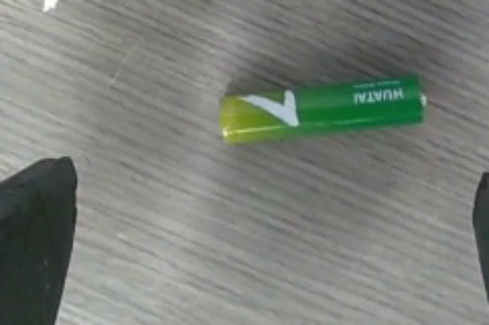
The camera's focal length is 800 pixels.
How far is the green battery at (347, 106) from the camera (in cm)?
16.4
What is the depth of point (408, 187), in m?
0.178
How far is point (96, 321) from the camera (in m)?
0.193
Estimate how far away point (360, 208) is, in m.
0.180
